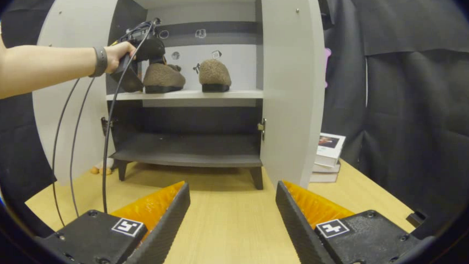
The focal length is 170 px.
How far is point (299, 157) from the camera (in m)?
0.227
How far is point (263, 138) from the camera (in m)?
0.433
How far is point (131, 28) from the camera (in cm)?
51.5
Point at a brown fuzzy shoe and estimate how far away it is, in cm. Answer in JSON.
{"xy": [213, 75], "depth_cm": 38.3}
